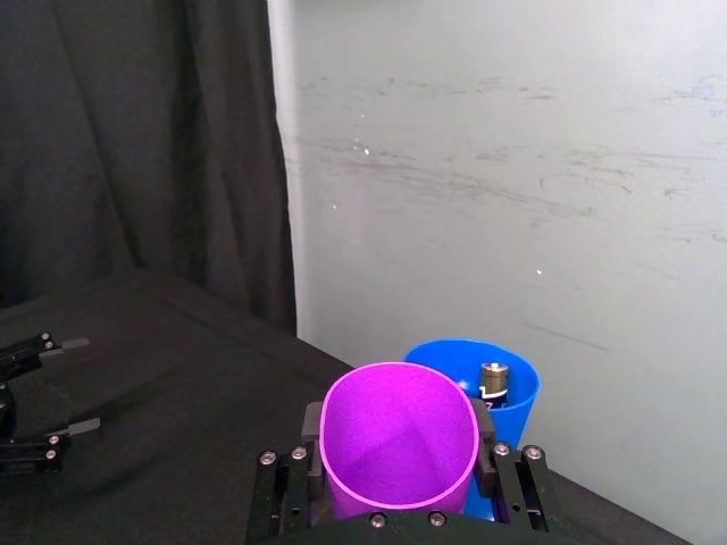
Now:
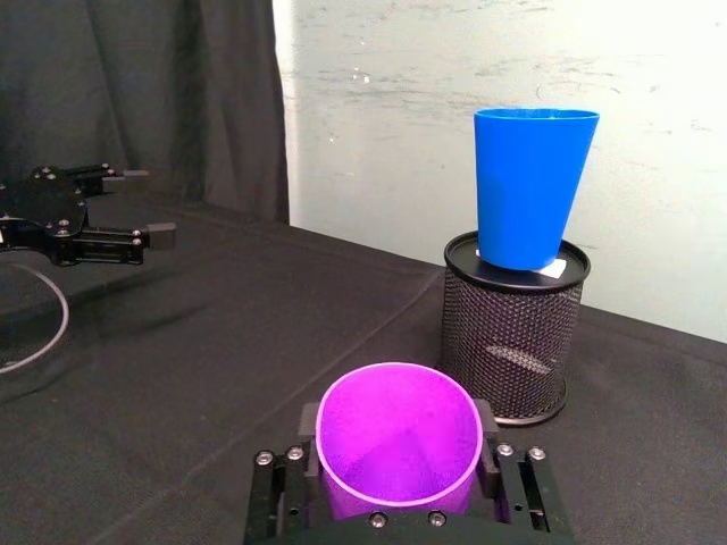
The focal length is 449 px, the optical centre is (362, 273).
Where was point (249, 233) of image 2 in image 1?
[229, 336]
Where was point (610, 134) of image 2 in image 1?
[619, 234]
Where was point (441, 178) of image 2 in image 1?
[443, 258]
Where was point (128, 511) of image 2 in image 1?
out of view
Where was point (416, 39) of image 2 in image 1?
[415, 116]
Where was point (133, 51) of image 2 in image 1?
[130, 135]
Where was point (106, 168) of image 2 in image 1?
[44, 341]
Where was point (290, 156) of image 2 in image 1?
[295, 218]
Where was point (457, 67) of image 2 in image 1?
[457, 148]
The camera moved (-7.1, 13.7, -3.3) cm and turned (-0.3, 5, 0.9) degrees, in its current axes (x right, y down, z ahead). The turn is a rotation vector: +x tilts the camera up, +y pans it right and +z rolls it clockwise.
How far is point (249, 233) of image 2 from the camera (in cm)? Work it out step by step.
In image 1: (229, 336)
Lens distortion: small
Corrected for the turn = (229, 336) rotated by (0.3, -5, -0.9) degrees = (186, 338)
Parallax in y = 338 - 233 = 105 px
Pixels from centre = 338 - 273 = 65 px
Depth = (focal length * move down - pixels from centre * move ahead) / parallax = (449 * 13.7 - 65 * (-3.3)) / 105 = (6151.3 - (-214.5)) / 105 = 6365.8 / 105 = 60.6 cm
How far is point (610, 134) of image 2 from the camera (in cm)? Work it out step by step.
In image 1: (619, 234)
Lens distortion: small
Corrected for the turn = (619, 234) rotated by (0.3, -5, -0.9) degrees = (569, 230)
Parallax in y = 230 - 134 = 96 px
Pixels from centre = 230 - 273 = -43 px
Depth = (focal length * move down - pixels from centre * move ahead) / parallax = (449 * 13.7 - (-43) * (-3.3)) / 96 = (6151.3 - 141.9) / 96 = 6009.4 / 96 = 62.6 cm
